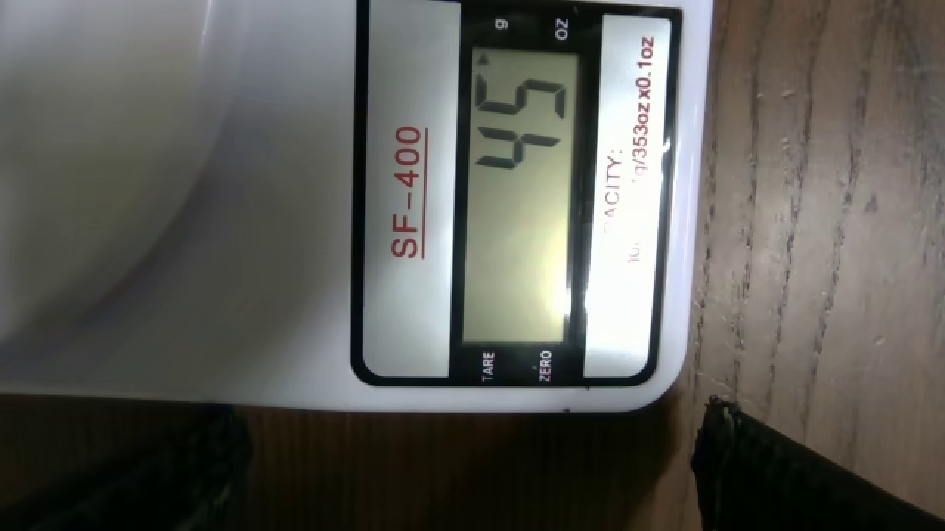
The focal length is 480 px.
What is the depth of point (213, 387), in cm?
8.9
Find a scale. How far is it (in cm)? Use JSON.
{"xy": [267, 177], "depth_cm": 8.5}
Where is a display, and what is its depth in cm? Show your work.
Position in the image: (520, 193)
Endpoints: (513, 343), (526, 50)
Size in the image = √((526 − 513)² + (343 − 50)²) = 293 px
Real size ≈ 5.3 cm
Distance from the camera = focal length × real size ÷ size in the image = 480 × 5.3 ÷ 293 = 8.7 cm
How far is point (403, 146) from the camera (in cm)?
8.5
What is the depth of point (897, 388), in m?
0.102
